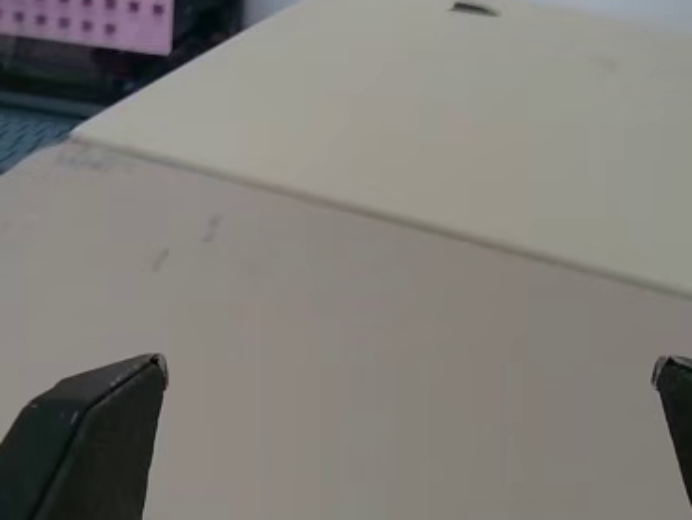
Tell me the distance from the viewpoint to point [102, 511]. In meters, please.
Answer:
About 0.074 meters.
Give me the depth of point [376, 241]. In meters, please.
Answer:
About 0.291 meters.
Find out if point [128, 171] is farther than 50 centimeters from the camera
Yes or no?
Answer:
No.
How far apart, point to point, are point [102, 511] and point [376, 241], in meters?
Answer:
About 0.223 meters.
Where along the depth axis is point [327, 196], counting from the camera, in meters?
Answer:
About 0.319 meters.
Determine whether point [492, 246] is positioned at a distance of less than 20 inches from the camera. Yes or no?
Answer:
Yes.
